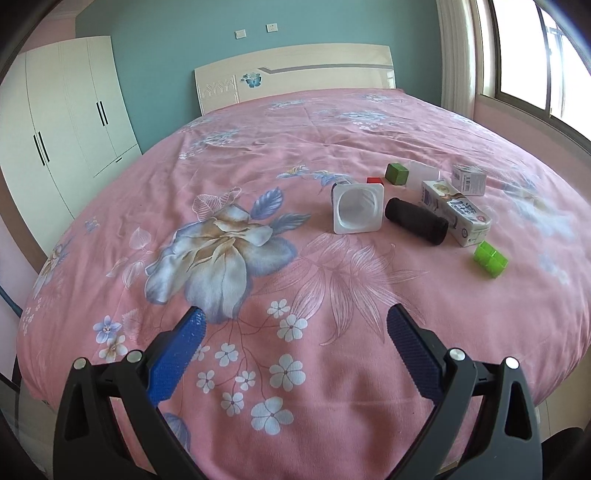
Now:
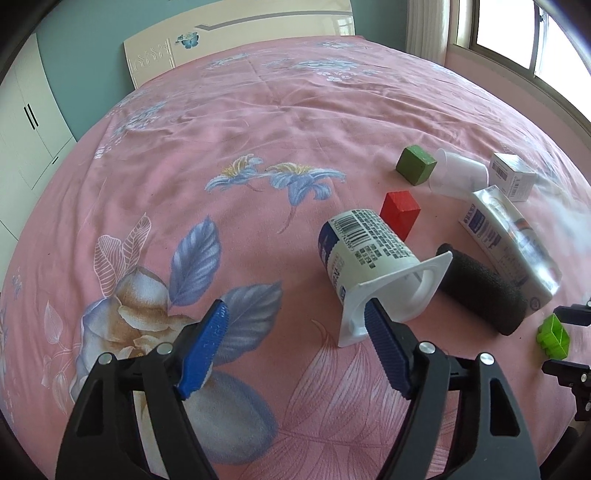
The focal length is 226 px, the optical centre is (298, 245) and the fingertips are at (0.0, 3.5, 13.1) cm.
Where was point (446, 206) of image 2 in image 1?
[412, 194]
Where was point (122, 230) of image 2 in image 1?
[217, 192]
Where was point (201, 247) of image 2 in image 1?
[272, 198]
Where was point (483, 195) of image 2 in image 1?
[429, 182]
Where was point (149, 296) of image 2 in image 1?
[237, 216]
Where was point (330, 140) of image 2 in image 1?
[350, 162]
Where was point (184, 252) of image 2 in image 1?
[262, 200]
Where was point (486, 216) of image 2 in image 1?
[429, 191]
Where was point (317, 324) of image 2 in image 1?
[326, 226]
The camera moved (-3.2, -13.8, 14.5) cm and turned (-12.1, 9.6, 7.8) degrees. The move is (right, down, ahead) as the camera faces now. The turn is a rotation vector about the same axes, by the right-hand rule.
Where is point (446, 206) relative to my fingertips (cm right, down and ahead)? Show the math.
Match in image 1: (412, 194)
Lens distortion: too large to triangulate
Estimated depth: about 18.8 cm
Right of the camera: about 14.8 cm
Down from the camera: about -3.8 cm
From the fingertips = (right, down, depth) - fingertips = (14.8, -3.8, 18.8) - (0.0, 3.5, 13.1) = (14.8, -7.3, 5.7) cm
Between the fingers? no
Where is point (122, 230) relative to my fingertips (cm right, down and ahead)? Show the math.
Match in image 1: (217, 192)
Lens distortion: noticeable, but triangulation still works here
With the camera's turn undone = (217, 192) rotated by (12.1, -9.6, -7.8) degrees = (151, 148)
Parallax in y = 148 - 230 = -82 px
Pixels from centre = 148 - 245 = -97 px
Depth = (focal length * move down - pixels from centre * move ahead) / parallax = (226 * (-13.8) - (-97) * 14.5) / (-82) = (-3118.8 - (-1406.5)) / (-82) = -1712.3 / (-82) = 20.9 cm
Right of the camera: about -20.8 cm
Down from the camera: about -1.8 cm
From the fingertips = (right, down, depth) - fingertips = (-20.8, -1.8, 20.9) - (0.0, 3.5, 13.1) = (-20.8, -5.3, 7.8) cm
Between the fingers? no
